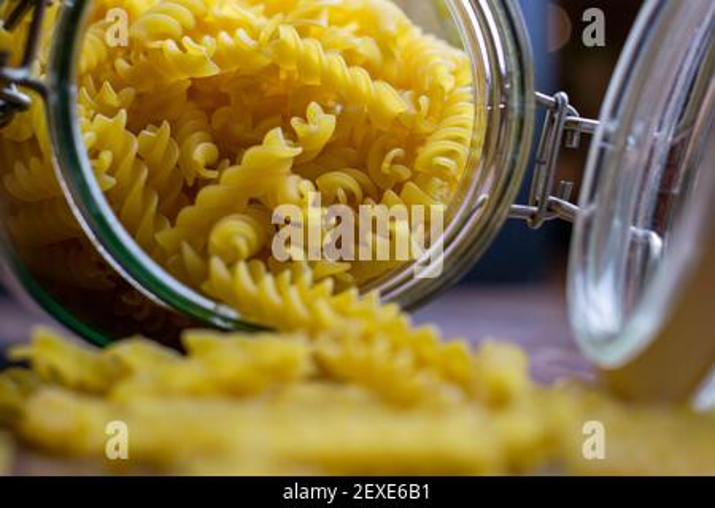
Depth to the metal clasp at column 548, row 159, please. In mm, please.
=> 315 mm
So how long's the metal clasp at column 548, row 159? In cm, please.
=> 3 cm
